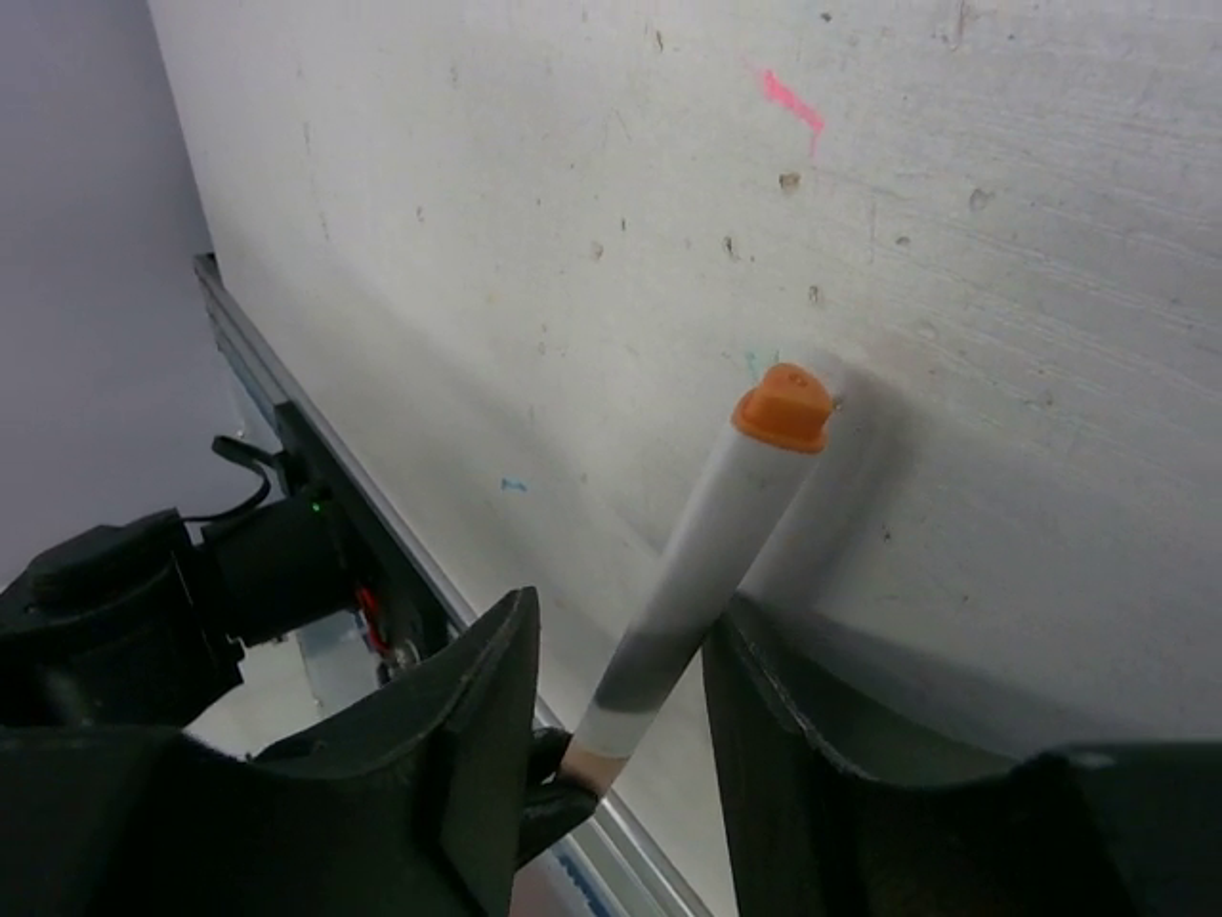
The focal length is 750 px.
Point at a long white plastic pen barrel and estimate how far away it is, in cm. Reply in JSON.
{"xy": [766, 449], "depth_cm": 10.7}
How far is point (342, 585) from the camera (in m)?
0.362
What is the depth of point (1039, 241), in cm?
8.0
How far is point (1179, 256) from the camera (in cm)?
7.0
